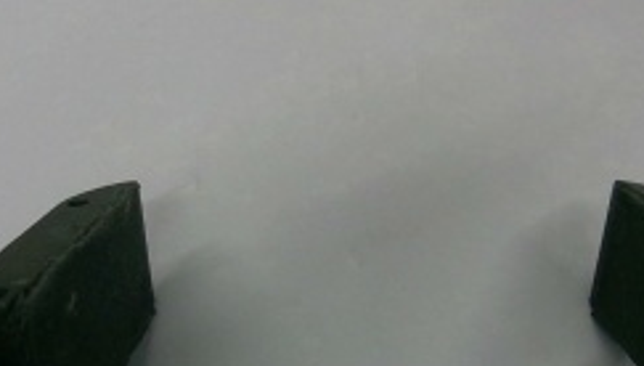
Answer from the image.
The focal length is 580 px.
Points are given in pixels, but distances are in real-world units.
Q1. How far would I have to move to get from the spot at pixel x=210, y=186 to the spot at pixel x=634, y=179 in a straight line? A rough figure will do.
A1. 0.08 m.

Q2. i need the depth for the spot at pixel x=210, y=186
A rough figure will do.
A2. 0.11 m.

Q3. Any idea how far the spot at pixel x=438, y=192 is from the spot at pixel x=319, y=319? A rough figure will do.
A3. 0.03 m.

Q4. Using depth, how far is the spot at pixel x=534, y=247 from the spot at pixel x=290, y=118? A rough figure will do.
A4. 0.06 m.

Q5. The spot at pixel x=541, y=306: more than 0.06 m from the lens or not? Answer yes or no.
A5. Yes.

Q6. In this picture, how far from the camera is the spot at pixel x=290, y=118? A rough figure will do.
A6. 0.12 m.

Q7. what is distance of the spot at pixel x=319, y=319 to the camera
A rough figure will do.
A7. 0.10 m.

